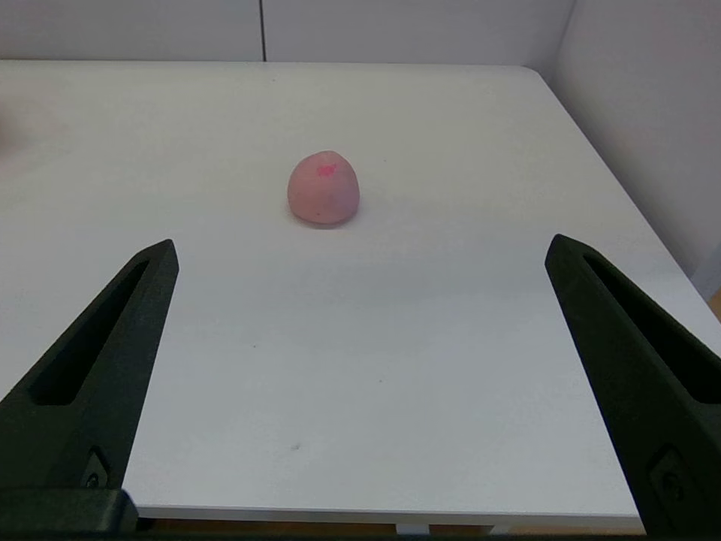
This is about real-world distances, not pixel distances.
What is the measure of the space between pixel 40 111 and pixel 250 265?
14.85 inches

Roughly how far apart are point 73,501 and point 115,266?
329mm

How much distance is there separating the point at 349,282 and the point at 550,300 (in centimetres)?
14.0

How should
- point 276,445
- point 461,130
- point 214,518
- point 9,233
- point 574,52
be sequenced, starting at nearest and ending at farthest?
point 214,518 → point 276,445 → point 9,233 → point 461,130 → point 574,52

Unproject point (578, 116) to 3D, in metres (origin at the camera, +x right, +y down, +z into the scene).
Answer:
(0.258, -0.183, 0.604)

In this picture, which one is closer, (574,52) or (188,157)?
(188,157)

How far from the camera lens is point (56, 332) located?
29.8 cm

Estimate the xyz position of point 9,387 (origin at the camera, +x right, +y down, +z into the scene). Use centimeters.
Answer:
(-20.8, 6.9, 26.7)

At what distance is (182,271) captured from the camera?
1.134ft

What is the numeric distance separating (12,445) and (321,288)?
28.3 cm

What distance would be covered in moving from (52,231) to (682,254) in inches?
20.07

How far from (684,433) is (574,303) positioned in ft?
0.129

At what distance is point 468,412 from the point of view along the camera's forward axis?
0.280m

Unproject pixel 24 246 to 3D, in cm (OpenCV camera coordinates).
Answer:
(-26.5, -1.9, 35.7)

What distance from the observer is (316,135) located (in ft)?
1.678

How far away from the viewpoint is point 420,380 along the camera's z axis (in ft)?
0.963

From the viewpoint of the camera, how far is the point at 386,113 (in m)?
0.555

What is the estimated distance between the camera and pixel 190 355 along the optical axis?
0.293 meters

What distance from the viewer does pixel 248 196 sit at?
42.2 cm

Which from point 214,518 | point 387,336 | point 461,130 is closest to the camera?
point 214,518

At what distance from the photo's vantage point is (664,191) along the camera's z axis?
0.439 metres

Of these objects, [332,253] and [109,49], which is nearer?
[332,253]
